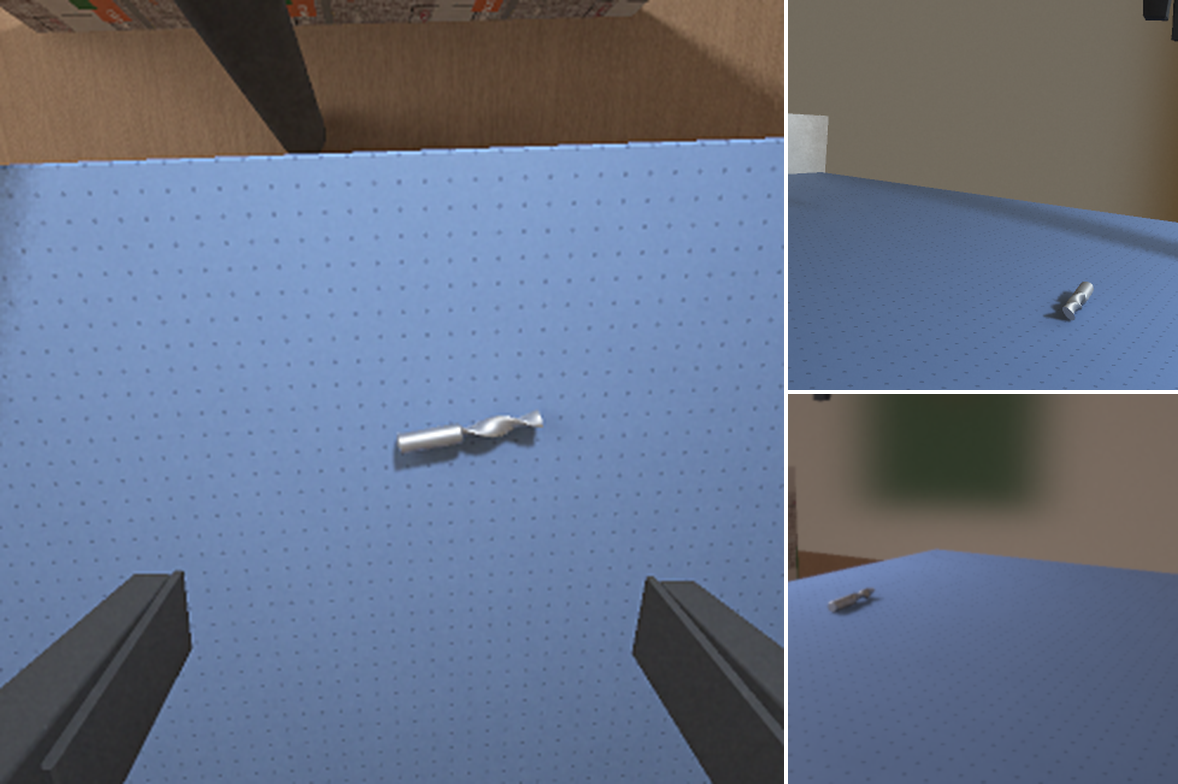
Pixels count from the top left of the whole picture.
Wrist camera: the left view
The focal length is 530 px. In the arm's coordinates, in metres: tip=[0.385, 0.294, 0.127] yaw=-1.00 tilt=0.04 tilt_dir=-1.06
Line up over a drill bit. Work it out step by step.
Drill bit: pixel (457, 433)
Spot straight below the gripper: (382, 372)
Error right in the image ≈ 0.044 m
Error up in the image ≈ -0.033 m
Image right, in the arm's axes = (cos(yaw), sin(yaw)) = (cos(-1.00), sin(-1.00)) = (0.540, -0.841)
Image up, in the arm's axes = (-sin(yaw), cos(yaw)) = (0.841, 0.540)
Move = error right * image right + error up * image up = 0.044 * (0.540, -0.841) + (-0.033) * (0.841, 0.540) = (-0.004, -0.055) m
Goal = tip + move = (0.385, 0.294) + (-0.004, -0.055) = (0.381, 0.239) m
Distance to move = sqrt((-0.004)^2 + (-0.055)^2) = 0.055 m
Lined up before moving (within 0.02 m)? 0.055 >= 0.02, so no
